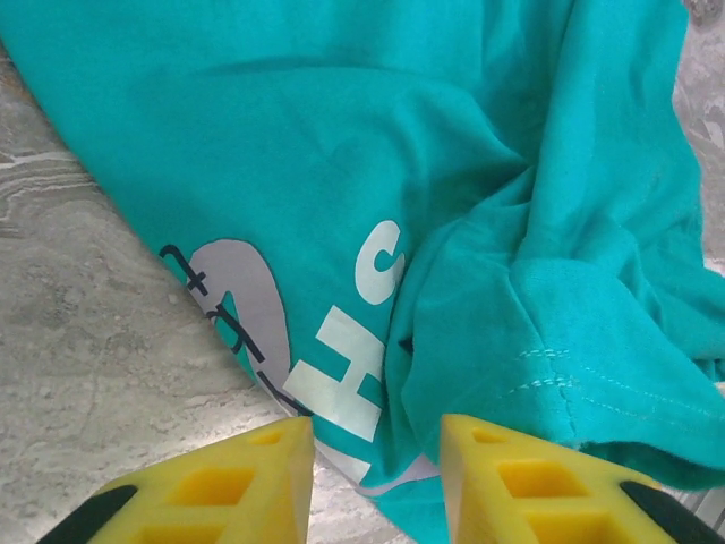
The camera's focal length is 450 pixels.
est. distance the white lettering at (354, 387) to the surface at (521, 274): 54 mm
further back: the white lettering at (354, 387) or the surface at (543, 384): The white lettering at (354, 387)
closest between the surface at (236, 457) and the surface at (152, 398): The surface at (236, 457)
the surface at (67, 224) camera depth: 115 mm
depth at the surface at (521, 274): 109 mm
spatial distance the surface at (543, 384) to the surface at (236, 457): 63 mm
